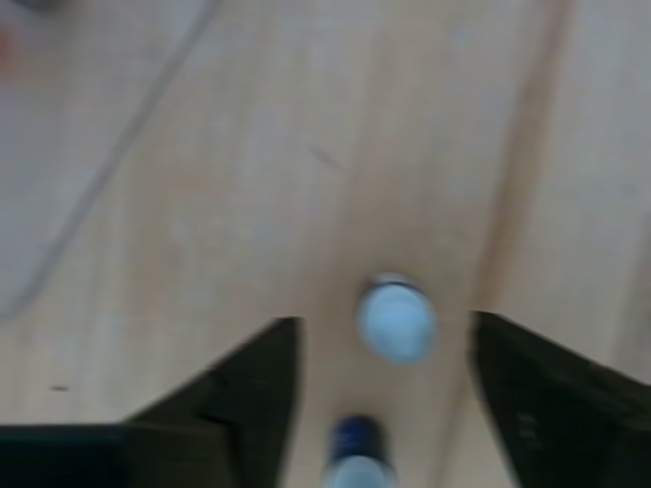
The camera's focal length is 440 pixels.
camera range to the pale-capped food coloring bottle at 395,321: 101 mm.
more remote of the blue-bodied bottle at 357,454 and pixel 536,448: The blue-bodied bottle at 357,454.
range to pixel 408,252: 136 mm.
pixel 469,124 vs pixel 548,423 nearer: Pixel 548,423.
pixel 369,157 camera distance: 135 mm.
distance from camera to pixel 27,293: 145 mm.
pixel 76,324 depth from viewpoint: 144 mm.
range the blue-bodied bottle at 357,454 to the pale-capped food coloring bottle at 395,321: 43 mm.
